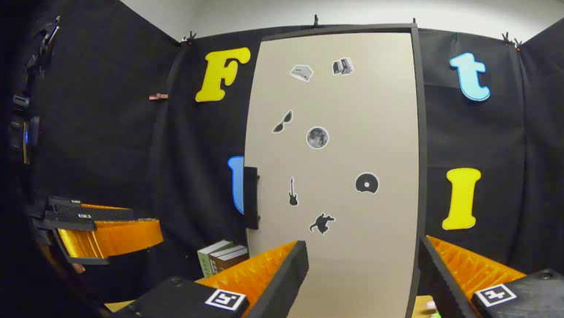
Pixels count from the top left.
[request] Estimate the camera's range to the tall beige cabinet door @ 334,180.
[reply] Approx. 17.8 inches.
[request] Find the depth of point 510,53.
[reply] Approx. 26.0 inches.
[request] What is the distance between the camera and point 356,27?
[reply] Approx. 17.9 inches.
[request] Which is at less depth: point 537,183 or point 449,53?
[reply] Point 537,183.
